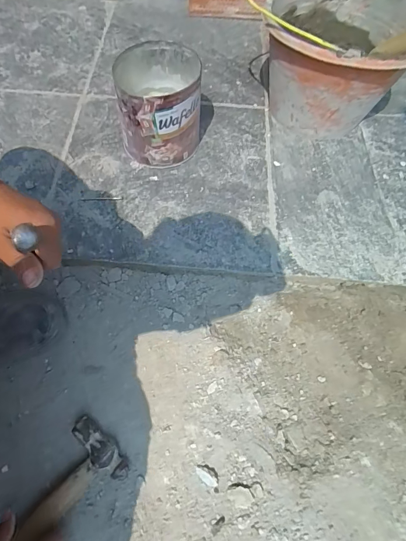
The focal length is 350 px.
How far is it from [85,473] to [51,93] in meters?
0.734

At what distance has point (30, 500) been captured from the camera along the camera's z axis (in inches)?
19.78

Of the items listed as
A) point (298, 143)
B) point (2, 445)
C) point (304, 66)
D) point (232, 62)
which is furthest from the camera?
point (232, 62)

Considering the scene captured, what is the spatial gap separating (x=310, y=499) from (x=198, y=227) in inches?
17.07

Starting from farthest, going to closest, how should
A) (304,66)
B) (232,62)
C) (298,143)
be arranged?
(232,62)
(298,143)
(304,66)

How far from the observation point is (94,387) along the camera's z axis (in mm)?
546

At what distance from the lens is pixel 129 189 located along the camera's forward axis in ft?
2.086

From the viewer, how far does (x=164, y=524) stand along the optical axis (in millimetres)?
507

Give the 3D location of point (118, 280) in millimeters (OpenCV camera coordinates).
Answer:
(-143, 14, 586)

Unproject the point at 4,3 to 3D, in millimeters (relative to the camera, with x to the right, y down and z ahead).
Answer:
(-545, -735, 895)

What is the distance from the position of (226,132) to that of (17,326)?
53.1cm

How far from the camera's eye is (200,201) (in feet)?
2.075

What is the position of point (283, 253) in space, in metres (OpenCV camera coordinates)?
(0.133, -0.030, 0.595)

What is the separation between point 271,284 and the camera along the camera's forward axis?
2.009 feet

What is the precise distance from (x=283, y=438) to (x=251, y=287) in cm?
23.3

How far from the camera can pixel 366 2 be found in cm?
67.1

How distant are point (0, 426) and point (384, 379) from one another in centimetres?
61.6

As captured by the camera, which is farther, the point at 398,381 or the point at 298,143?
the point at 298,143

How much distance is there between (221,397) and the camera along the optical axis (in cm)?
54.5

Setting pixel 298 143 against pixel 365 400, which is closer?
pixel 365 400

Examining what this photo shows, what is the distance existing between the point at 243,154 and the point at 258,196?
4.08 inches

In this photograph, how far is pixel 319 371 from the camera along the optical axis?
0.618m

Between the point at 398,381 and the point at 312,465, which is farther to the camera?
the point at 398,381
